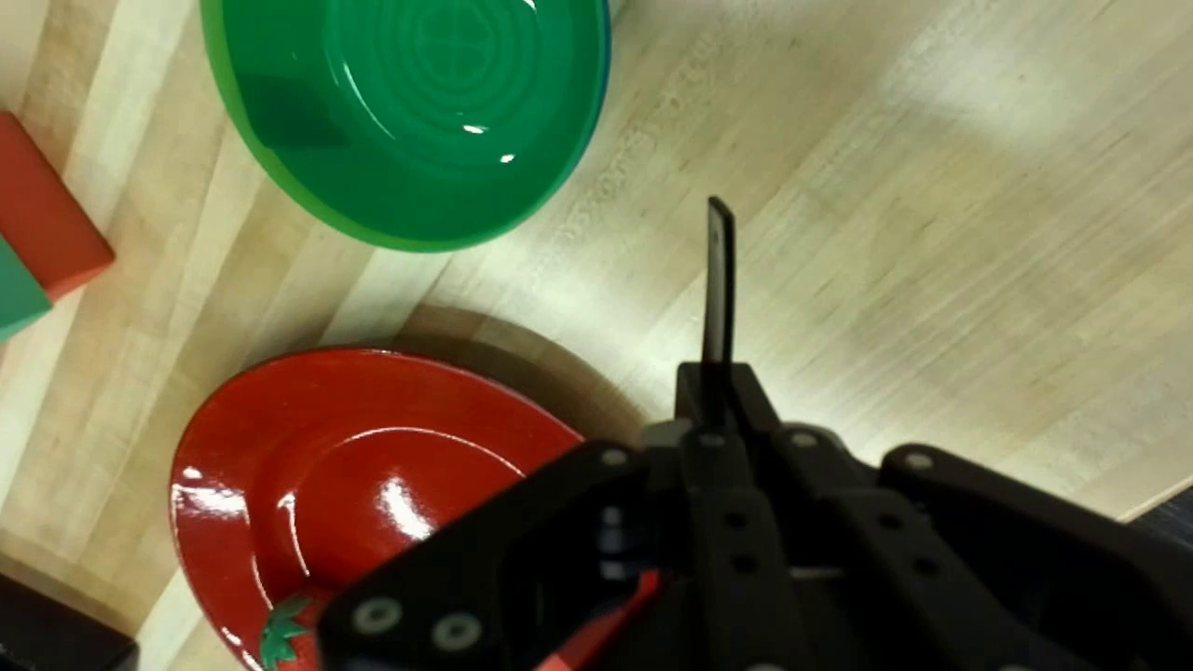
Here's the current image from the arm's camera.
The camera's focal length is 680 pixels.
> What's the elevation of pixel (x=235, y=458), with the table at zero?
15 millimeters
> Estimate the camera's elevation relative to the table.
246 millimeters
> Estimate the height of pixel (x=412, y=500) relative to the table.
0 millimeters
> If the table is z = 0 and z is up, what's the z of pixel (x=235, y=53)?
47 millimeters
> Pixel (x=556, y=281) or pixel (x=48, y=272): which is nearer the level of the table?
Pixel (x=556, y=281)
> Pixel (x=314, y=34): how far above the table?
17 millimeters
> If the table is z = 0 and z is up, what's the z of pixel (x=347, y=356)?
25 millimeters
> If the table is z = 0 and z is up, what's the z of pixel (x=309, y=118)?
29 millimeters
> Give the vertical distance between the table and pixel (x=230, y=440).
19 millimeters
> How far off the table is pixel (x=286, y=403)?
19 millimeters
